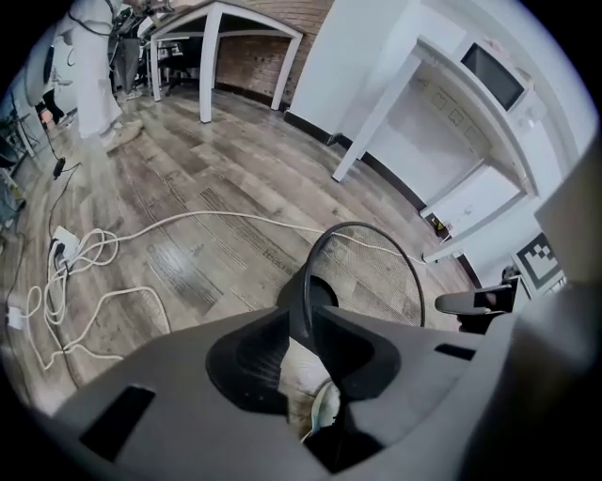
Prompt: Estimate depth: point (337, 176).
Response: 0.715 metres

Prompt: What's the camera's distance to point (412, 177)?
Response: 0.883 metres

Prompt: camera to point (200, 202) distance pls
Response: 0.426 metres

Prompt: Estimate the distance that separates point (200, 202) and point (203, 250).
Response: 0.183 metres

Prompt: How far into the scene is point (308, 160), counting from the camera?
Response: 0.753 metres

